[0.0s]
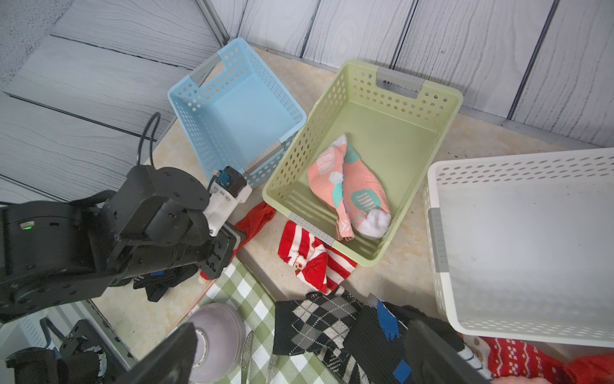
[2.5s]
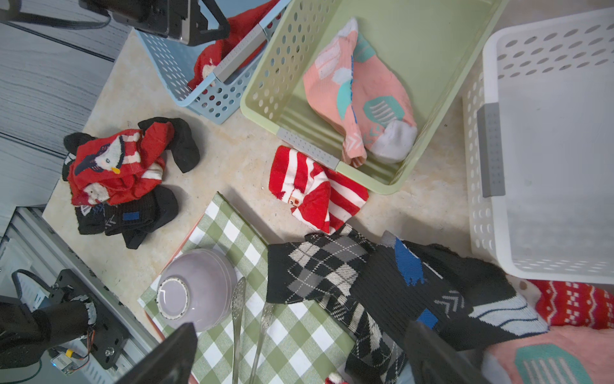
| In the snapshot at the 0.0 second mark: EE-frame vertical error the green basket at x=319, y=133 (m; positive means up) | +0.016 |
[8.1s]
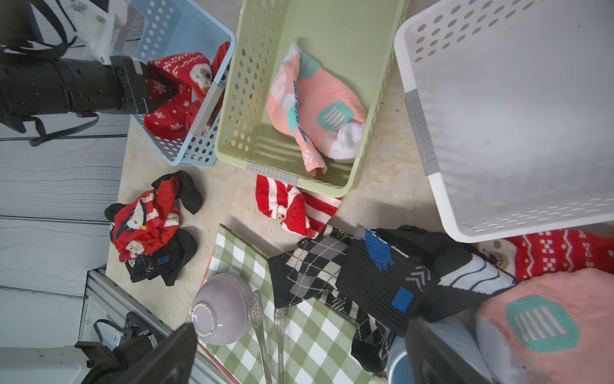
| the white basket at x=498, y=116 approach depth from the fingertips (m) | 0.198 |
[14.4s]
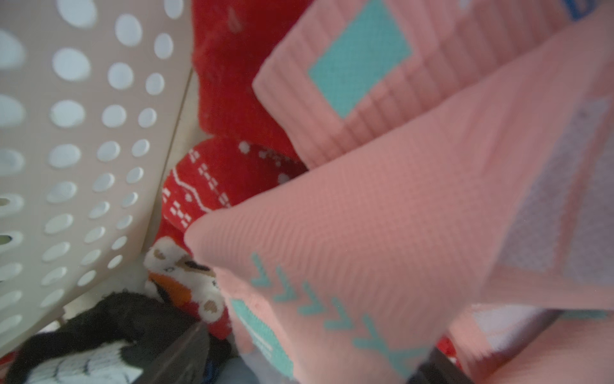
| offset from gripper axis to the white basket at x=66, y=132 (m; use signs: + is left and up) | (+0.083, +0.075) |
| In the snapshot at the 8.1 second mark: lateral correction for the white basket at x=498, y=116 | right |
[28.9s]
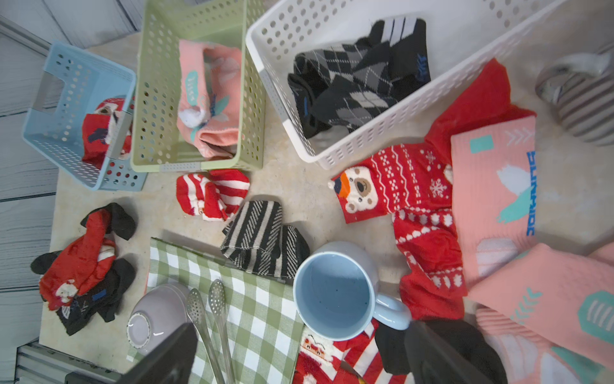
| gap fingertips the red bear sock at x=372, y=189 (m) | 0.235 |
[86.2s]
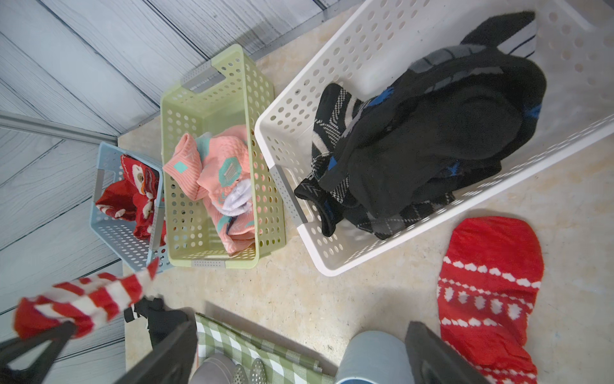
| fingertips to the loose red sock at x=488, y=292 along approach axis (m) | 0.107 |
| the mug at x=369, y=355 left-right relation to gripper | right |
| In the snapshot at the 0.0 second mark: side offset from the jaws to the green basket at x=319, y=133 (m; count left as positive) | -0.028 |
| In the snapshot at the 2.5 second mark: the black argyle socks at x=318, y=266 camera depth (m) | 0.261 |
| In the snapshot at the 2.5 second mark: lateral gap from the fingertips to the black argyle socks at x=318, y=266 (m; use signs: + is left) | -0.018 |
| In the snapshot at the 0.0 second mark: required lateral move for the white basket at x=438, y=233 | right |
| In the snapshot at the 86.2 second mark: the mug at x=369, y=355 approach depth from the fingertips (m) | 0.088 |
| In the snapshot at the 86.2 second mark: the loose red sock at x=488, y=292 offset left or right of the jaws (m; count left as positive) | -0.199 |
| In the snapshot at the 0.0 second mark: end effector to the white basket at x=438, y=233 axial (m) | 0.175 |
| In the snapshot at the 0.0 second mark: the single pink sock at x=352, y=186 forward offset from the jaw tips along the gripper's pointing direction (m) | 0.289 |
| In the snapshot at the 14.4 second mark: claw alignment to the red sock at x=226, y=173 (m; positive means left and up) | (+0.037, +0.055) |
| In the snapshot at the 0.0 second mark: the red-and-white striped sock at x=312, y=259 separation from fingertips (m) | 0.259 |
